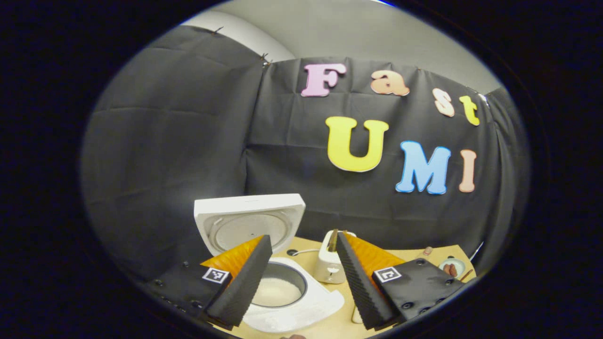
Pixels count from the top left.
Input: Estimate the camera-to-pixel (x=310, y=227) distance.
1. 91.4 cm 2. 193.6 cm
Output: 1.
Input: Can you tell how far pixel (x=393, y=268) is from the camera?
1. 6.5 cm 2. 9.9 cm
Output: 1.
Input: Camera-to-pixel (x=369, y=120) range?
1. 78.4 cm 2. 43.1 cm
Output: 1.
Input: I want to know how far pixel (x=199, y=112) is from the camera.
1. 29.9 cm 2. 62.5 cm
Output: 2.
